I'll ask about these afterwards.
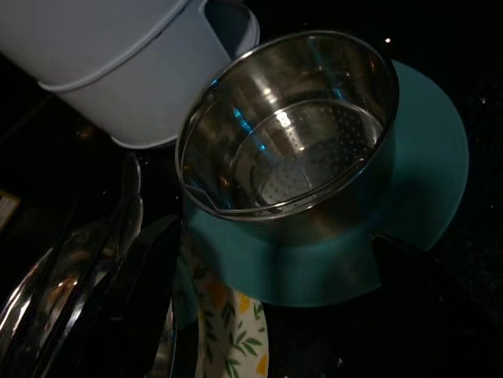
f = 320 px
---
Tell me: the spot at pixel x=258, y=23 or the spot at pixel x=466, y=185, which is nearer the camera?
spot at pixel x=466, y=185
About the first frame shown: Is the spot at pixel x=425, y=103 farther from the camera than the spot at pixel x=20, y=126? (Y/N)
N
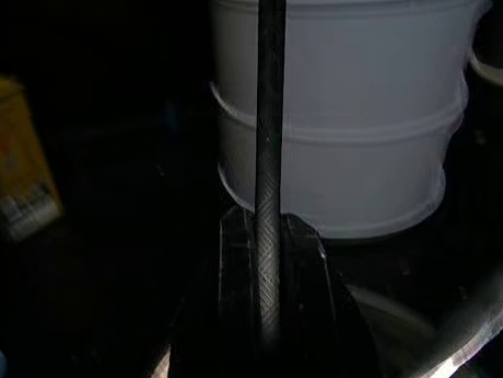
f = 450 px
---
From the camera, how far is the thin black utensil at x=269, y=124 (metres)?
0.092
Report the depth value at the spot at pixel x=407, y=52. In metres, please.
0.310
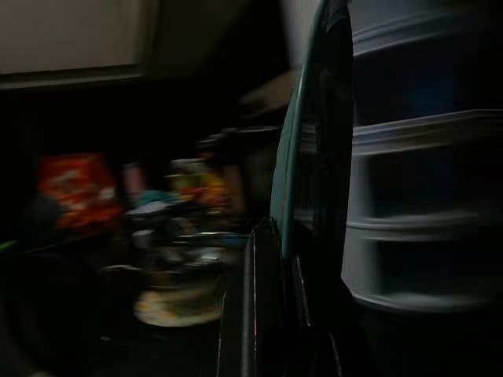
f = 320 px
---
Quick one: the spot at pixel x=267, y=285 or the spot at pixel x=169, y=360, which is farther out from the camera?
spot at pixel x=169, y=360
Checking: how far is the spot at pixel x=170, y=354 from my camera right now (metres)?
0.363
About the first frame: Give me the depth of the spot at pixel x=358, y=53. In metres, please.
0.181
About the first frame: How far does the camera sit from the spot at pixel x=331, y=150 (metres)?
0.216
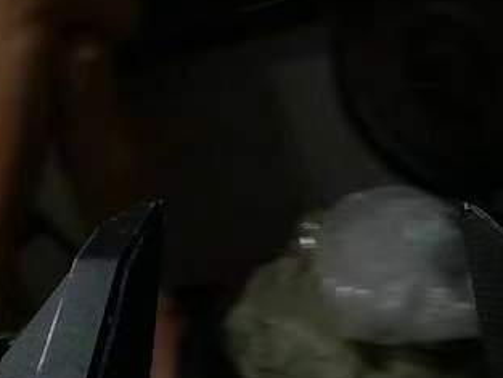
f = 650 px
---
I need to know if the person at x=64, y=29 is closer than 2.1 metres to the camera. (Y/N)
Y
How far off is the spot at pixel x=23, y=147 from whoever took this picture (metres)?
0.964
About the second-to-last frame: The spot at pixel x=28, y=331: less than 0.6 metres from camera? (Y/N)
N
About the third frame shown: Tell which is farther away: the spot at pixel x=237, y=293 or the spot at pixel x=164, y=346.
spot at pixel x=164, y=346
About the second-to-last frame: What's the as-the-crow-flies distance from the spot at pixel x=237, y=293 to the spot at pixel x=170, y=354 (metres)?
0.348
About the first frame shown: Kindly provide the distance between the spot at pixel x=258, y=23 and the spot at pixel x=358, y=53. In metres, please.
0.168
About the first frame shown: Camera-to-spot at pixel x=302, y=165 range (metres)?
0.222
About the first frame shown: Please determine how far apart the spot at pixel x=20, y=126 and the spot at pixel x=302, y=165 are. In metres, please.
0.437
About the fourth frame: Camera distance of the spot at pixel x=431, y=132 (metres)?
0.876
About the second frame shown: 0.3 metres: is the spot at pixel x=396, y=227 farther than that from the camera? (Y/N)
Y
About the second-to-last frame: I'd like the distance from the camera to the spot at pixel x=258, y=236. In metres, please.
0.088
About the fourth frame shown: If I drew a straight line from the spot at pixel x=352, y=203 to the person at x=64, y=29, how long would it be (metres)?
0.546
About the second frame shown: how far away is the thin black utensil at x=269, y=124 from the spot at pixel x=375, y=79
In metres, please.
0.250
